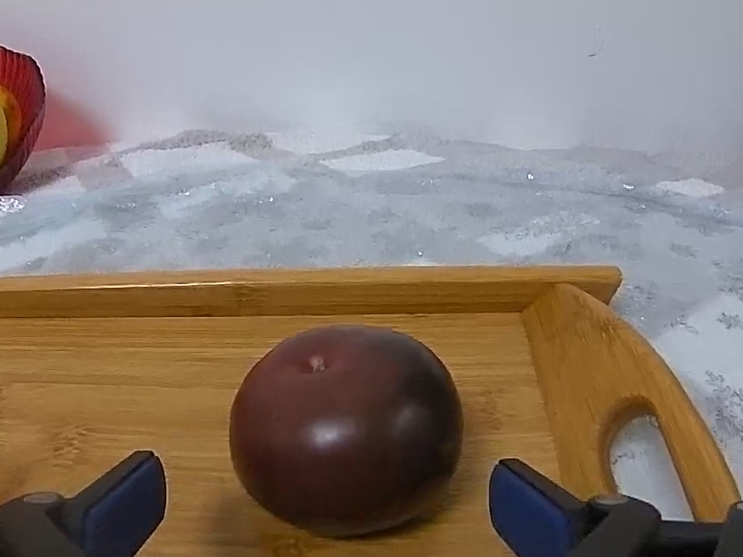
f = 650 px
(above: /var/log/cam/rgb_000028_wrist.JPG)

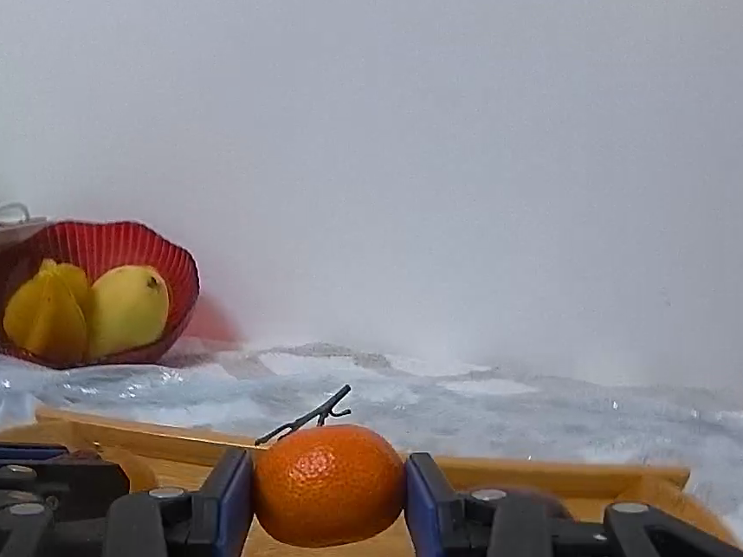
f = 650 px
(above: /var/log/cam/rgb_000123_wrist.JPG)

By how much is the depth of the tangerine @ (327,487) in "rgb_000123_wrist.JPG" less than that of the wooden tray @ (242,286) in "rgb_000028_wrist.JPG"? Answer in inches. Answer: 5.3 inches.
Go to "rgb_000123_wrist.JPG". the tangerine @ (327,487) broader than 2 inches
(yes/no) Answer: No.
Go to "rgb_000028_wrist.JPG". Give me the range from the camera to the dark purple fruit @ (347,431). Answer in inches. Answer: 6.2 inches.
